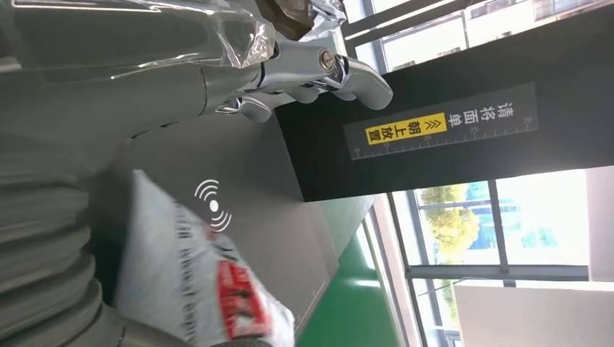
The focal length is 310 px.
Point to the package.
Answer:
(195, 290)

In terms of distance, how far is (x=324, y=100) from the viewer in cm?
36.7
